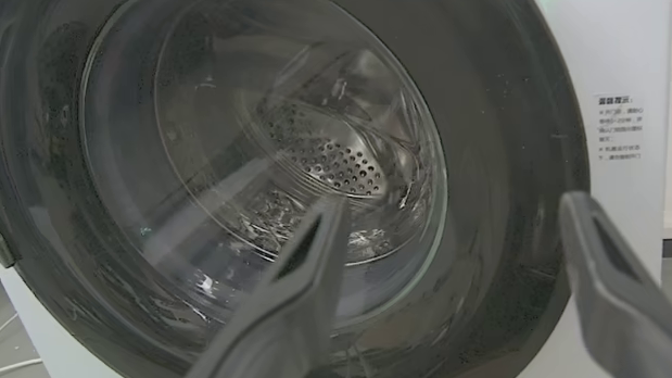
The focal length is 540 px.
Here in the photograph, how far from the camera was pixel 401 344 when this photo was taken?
457 millimetres

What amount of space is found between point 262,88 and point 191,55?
0.060 meters

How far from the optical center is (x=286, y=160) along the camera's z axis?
0.507 meters

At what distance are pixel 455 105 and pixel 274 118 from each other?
195 millimetres

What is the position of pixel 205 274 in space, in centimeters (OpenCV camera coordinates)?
(-11.9, 8.1, 54.5)

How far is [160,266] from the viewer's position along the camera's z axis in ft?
1.773

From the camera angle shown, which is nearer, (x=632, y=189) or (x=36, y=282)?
(x=632, y=189)

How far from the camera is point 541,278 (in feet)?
1.157

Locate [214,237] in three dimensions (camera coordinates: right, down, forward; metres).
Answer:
(-0.113, 0.046, 0.551)

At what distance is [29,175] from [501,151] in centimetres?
39.5

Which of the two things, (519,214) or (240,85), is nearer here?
(519,214)

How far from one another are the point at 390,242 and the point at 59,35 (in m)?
0.302

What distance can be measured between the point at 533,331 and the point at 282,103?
277 mm

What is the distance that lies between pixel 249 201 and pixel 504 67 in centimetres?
30.4

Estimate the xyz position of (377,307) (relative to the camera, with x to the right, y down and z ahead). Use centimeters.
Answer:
(3.7, 10.4, 47.7)

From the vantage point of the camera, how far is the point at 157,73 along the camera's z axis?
482 mm

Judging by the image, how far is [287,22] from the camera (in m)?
0.421

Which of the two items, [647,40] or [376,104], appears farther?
[376,104]

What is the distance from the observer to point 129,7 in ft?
1.409

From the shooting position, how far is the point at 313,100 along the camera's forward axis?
0.465m

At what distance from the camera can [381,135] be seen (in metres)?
0.453
